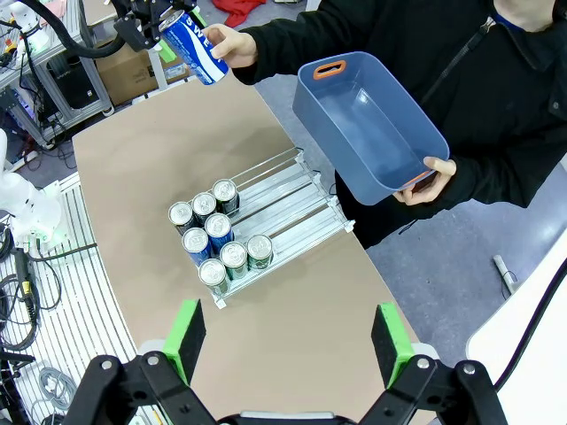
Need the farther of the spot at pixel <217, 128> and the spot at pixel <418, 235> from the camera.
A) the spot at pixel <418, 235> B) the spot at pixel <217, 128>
A
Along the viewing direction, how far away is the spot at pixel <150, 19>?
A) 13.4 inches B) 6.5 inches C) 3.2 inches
A
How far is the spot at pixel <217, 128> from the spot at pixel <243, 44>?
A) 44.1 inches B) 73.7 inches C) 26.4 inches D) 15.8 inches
D
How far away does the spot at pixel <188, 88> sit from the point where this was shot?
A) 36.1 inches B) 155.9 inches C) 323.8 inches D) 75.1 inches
A
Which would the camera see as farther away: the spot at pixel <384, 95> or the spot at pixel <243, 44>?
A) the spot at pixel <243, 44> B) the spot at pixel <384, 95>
B
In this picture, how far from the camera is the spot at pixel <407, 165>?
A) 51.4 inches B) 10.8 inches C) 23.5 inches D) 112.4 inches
C
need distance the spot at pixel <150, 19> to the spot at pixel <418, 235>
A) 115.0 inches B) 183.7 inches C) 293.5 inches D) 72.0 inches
D
